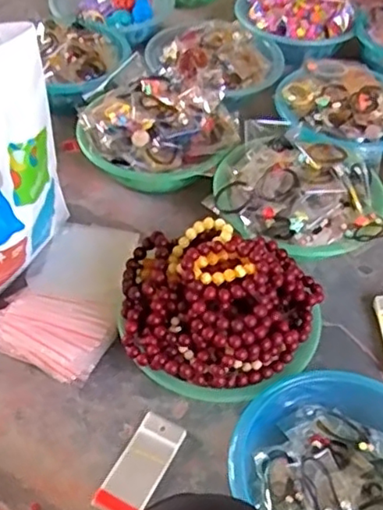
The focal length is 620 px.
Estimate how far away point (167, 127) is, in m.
0.888
